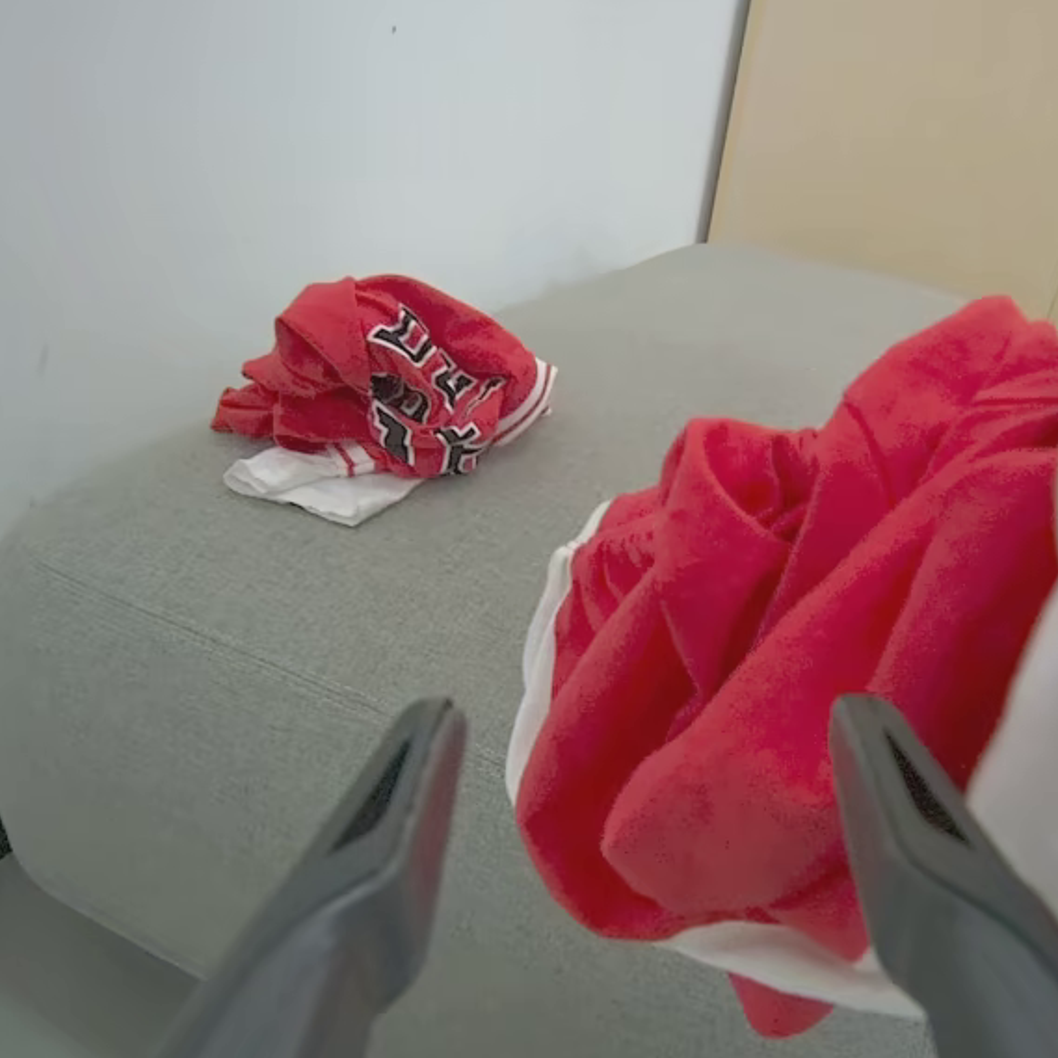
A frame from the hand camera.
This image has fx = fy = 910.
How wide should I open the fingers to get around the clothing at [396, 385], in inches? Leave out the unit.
4.2
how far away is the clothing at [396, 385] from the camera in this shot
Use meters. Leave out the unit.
0.481
